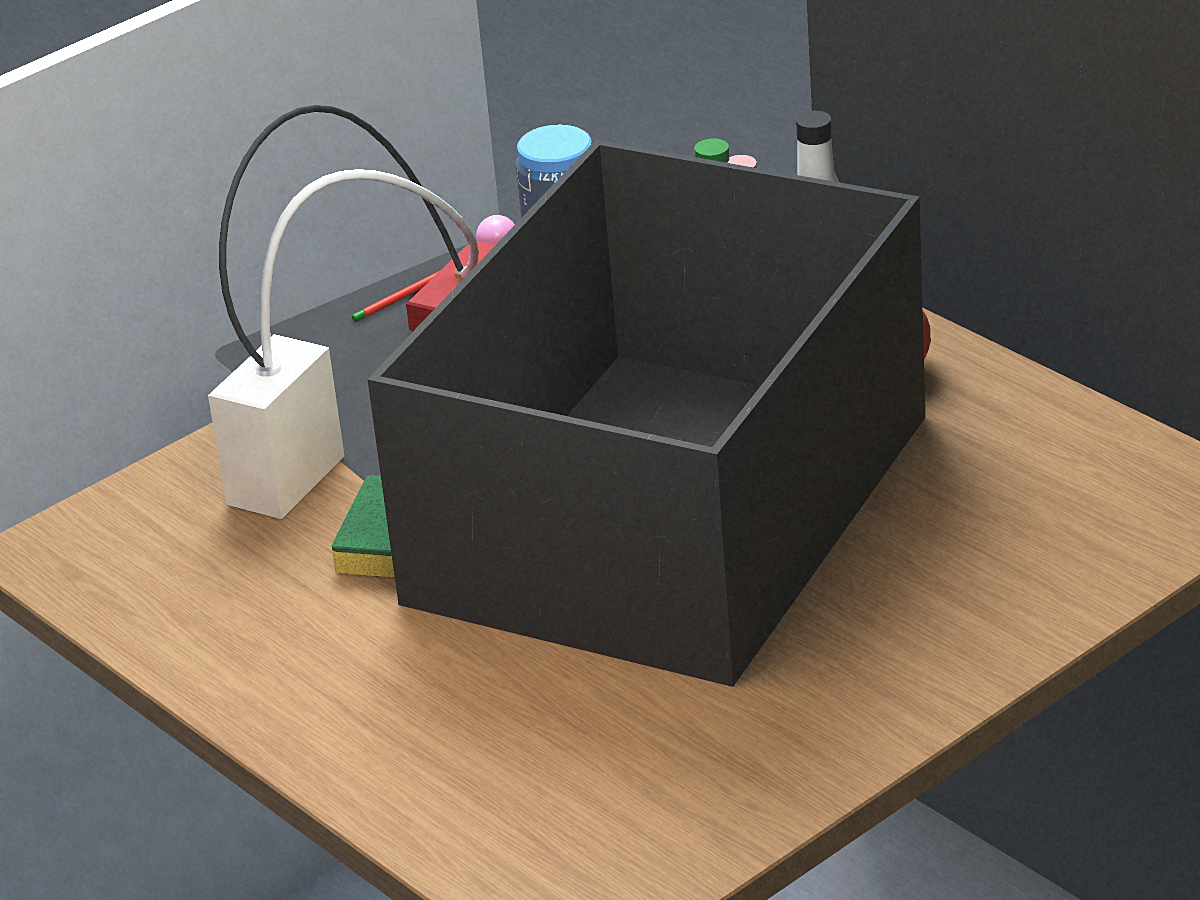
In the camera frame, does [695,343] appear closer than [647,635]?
No

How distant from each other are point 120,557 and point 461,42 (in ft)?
2.69

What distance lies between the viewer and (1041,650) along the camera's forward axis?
2.66 metres

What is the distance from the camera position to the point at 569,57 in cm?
536.0

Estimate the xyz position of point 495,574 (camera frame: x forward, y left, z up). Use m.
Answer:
(2.702, 0.083, -0.099)

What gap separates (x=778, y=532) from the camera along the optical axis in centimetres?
267.3

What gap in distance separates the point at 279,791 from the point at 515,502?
28.8cm

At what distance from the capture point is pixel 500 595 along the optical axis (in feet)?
8.90

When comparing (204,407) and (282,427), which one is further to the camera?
(204,407)

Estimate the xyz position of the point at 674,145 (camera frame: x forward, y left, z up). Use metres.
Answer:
(5.101, -0.112, 0.456)

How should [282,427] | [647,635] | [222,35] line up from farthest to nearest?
[222,35]
[282,427]
[647,635]

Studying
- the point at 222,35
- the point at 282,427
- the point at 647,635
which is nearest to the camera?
the point at 647,635

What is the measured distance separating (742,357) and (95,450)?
2.333 feet

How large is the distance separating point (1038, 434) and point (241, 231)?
87.4cm

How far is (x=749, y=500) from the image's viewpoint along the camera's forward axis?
260.4 centimetres

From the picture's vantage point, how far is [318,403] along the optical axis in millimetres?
2895

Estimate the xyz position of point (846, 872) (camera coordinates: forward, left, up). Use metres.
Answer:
(3.729, -0.270, -0.463)

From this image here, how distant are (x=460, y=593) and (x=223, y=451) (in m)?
0.27

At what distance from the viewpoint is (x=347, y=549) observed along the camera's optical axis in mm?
2795

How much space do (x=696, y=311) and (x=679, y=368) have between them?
6.8 cm

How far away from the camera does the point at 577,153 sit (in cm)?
312.9

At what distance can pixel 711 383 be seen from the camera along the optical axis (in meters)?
3.00

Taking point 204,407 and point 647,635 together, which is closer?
point 647,635
